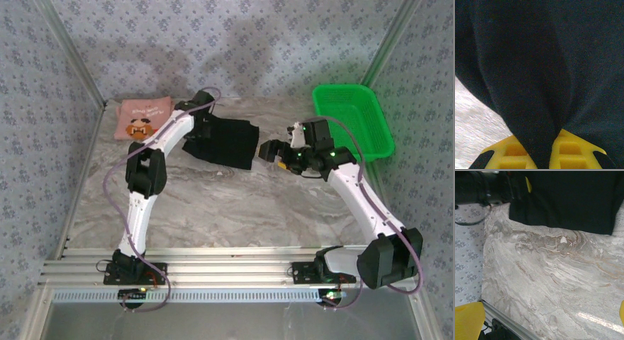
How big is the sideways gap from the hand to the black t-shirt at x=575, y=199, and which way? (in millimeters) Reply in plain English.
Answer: Close to 57mm right.
